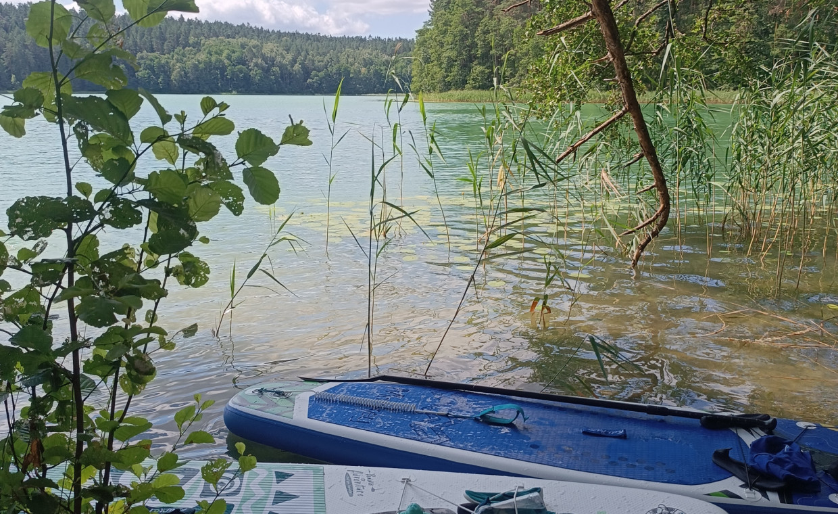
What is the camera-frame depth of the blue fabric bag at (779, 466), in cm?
234.8
